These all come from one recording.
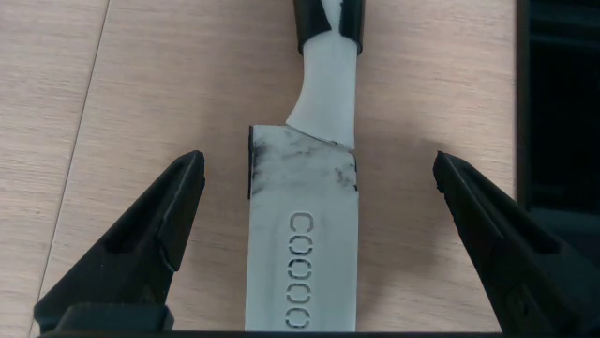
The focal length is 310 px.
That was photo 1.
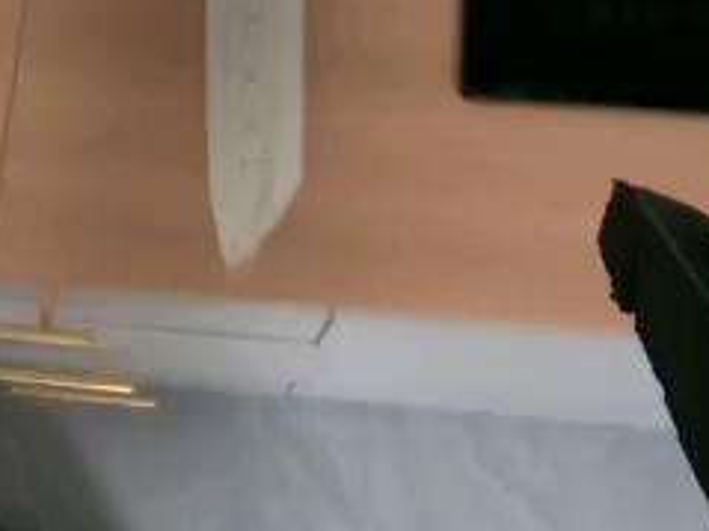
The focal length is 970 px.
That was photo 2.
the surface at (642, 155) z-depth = 438 millimetres
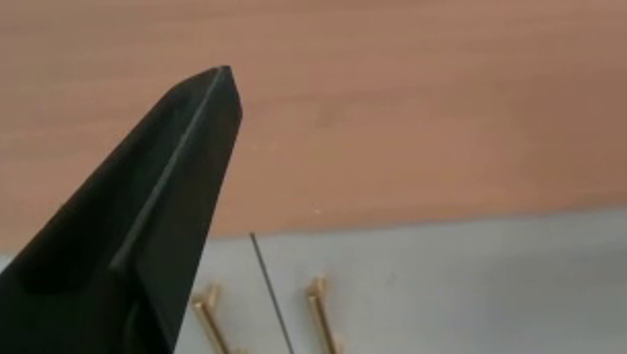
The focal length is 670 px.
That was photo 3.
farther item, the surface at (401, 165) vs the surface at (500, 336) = The surface at (500, 336)
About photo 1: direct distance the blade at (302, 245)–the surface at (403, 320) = 58 millimetres
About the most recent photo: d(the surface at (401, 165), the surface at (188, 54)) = 224 millimetres
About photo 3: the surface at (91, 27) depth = 619 millimetres
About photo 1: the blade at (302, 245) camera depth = 112 millimetres
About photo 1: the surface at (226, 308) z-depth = 128 millimetres
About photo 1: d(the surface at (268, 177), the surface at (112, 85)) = 98 millimetres
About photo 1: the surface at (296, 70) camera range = 151 millimetres
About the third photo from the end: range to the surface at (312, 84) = 123 millimetres
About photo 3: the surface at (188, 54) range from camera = 569 millimetres
